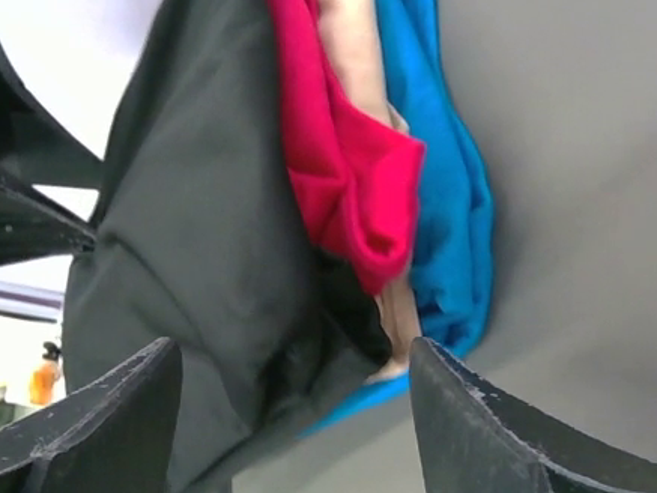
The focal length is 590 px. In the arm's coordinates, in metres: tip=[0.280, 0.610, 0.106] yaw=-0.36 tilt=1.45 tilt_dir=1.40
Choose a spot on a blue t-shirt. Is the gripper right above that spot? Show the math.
Blue t-shirt: pixel (445, 190)
Going straight down, the gripper lands at: (505, 397)
Offset right in the picture: about 0.003 m
Offset up in the picture: about 0.071 m
Picture right, in the arm's axes = (cos(yaw), sin(yaw)) = (cos(-0.36), sin(-0.36)) = (0.936, -0.352)
Picture up, in the arm's axes = (-sin(yaw), cos(yaw)) = (0.352, 0.936)
Move = offset right * picture right + offset up * picture up = 0.003 * (0.936, -0.352) + 0.071 * (0.352, 0.936) = (0.028, 0.065) m
Goal = tip + move = (0.280, 0.610) + (0.028, 0.065) = (0.308, 0.675) m
Distance to move = sqrt(0.028^2 + 0.065^2) = 0.071 m
Lined up (within 0.02 m)? 0.071 >= 0.02, so no
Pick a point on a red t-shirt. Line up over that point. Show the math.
Red t-shirt: pixel (333, 160)
Going straight down, the gripper lands at: (505, 397)
Offset right in the picture: about -0.015 m
Offset up in the picture: about 0.079 m
Picture right, in the arm's axes = (cos(yaw), sin(yaw)) = (cos(-0.36), sin(-0.36)) = (0.936, -0.352)
Picture up, in the arm's axes = (-sin(yaw), cos(yaw)) = (0.352, 0.936)
Move = offset right * picture right + offset up * picture up = -0.015 * (0.936, -0.352) + 0.079 * (0.352, 0.936) = (0.014, 0.079) m
Goal = tip + move = (0.280, 0.610) + (0.014, 0.079) = (0.294, 0.689) m
Distance to move = sqrt(0.014^2 + 0.079^2) = 0.080 m
Lined up before the move (within 0.02 m)? 0.080 >= 0.02, so no
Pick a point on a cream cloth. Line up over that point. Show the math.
Cream cloth: pixel (360, 39)
Going straight down, the gripper lands at: (505, 397)
Offset right in the picture: about -0.014 m
Offset up in the picture: about 0.149 m
Picture right, in the arm's axes = (cos(yaw), sin(yaw)) = (cos(-0.36), sin(-0.36)) = (0.936, -0.352)
Picture up, in the arm's axes = (-sin(yaw), cos(yaw)) = (0.352, 0.936)
Move = offset right * picture right + offset up * picture up = -0.014 * (0.936, -0.352) + 0.149 * (0.352, 0.936) = (0.039, 0.144) m
Goal = tip + move = (0.280, 0.610) + (0.039, 0.144) = (0.319, 0.754) m
Distance to move = sqrt(0.039^2 + 0.144^2) = 0.149 m
Lined up before the move (within 0.02 m)? 0.149 >= 0.02, so no
